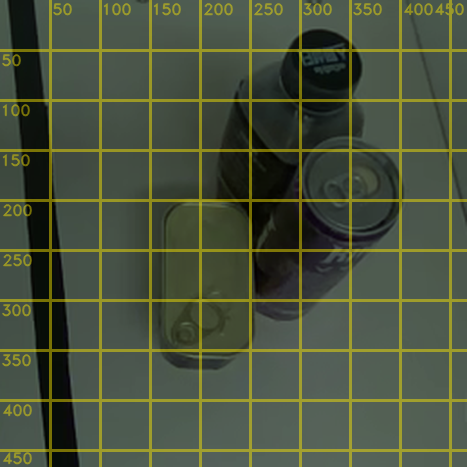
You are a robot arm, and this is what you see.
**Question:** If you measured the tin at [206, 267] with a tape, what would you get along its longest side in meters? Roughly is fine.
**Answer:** 0.10m.

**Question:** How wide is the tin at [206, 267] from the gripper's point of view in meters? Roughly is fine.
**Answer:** 0.06m.

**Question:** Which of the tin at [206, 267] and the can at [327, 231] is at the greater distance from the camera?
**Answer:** The tin.

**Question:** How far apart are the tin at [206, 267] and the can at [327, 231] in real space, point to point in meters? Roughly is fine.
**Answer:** 0.11m.

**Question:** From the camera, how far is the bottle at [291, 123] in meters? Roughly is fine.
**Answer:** 0.38m.

